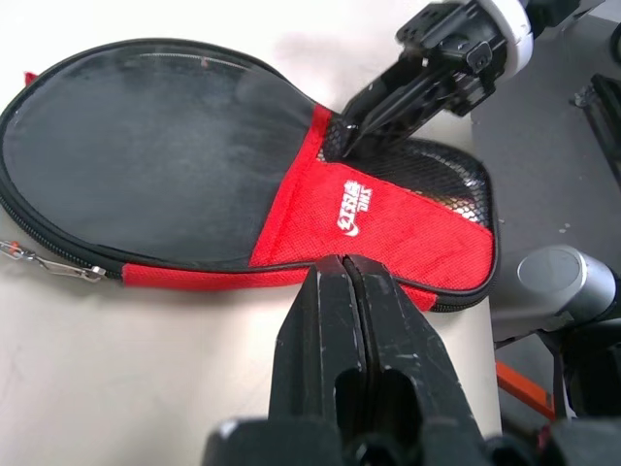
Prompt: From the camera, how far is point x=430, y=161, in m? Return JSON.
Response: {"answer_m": 0.237}

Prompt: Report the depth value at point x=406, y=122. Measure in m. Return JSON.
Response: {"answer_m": 0.218}

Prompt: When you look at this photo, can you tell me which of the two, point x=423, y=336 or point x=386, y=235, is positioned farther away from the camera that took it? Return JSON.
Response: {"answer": "point x=386, y=235"}

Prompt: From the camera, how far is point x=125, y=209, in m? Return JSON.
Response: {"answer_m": 0.186}

